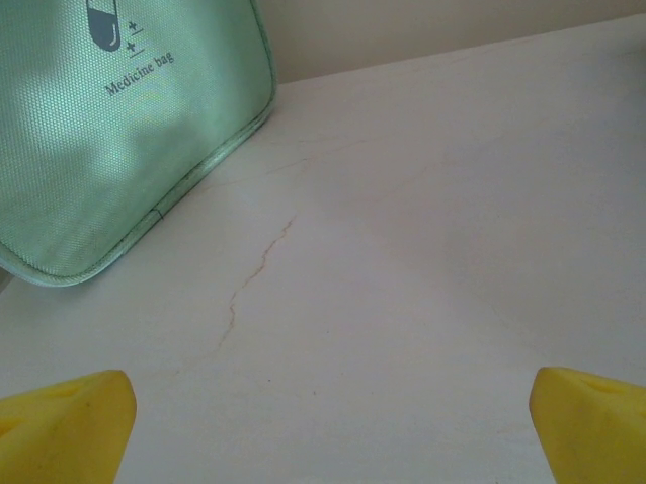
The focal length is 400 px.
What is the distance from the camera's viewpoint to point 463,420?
5.89 inches

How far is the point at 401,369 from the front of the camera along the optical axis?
0.170 m

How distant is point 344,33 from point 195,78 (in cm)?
20.1

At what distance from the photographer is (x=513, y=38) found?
1.317ft

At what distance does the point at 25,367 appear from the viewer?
0.719 ft

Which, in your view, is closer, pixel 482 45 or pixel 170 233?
pixel 170 233

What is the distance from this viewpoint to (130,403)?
3.72 inches

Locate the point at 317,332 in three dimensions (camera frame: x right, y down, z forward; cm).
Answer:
(-0.3, 4.4, 19.2)

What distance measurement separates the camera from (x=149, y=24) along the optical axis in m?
0.242

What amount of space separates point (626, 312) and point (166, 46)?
0.291m

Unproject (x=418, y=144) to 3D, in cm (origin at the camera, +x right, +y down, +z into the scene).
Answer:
(6.9, -7.0, 28.6)

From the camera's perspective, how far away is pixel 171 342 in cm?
20.8

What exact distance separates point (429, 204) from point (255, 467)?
165 millimetres

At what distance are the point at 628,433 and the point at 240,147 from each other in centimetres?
32.2

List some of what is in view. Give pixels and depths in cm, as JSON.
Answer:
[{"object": "mint green medicine bag", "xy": [109, 130], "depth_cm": 23.7}]

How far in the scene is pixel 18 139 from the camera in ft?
0.656

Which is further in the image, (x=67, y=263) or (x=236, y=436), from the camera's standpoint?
(x=67, y=263)

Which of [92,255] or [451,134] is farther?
[451,134]
